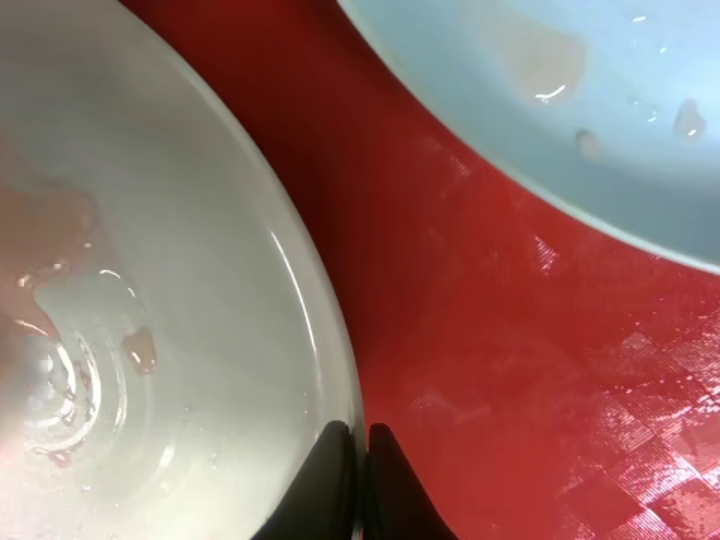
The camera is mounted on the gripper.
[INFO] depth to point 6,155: 10.0 centimetres
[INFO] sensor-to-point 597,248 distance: 8.9 centimetres
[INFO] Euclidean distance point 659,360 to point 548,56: 6.0 centimetres
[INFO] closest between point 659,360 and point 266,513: point 659,360
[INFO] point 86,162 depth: 9.7 centimetres
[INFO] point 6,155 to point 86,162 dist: 1.9 centimetres
